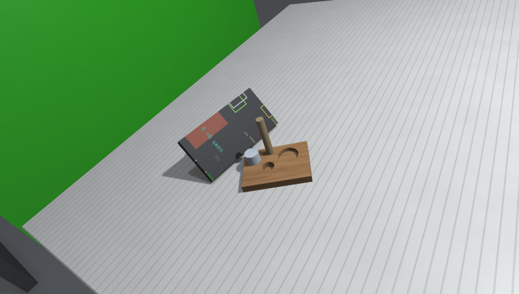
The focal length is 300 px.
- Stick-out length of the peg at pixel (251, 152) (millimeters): 16
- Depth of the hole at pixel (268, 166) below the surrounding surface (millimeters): 9
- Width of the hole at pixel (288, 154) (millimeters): 30
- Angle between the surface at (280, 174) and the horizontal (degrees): 0
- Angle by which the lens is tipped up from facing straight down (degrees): 52
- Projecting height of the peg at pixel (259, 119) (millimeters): 63
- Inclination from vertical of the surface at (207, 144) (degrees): 39
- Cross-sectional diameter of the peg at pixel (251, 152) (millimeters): 21
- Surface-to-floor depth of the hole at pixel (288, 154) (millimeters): 6
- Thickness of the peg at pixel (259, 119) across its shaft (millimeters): 11
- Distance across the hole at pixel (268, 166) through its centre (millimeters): 18
